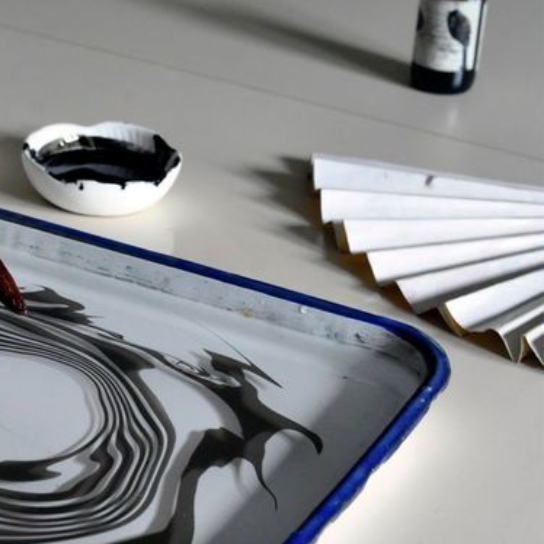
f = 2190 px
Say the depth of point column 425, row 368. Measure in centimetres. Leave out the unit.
103

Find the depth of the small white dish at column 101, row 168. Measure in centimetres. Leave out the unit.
122

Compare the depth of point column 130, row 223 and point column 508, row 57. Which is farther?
point column 508, row 57

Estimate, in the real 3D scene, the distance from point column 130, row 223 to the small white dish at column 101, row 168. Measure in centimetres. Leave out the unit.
5

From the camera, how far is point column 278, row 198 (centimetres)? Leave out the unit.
122

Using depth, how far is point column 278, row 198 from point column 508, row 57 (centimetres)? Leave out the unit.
27

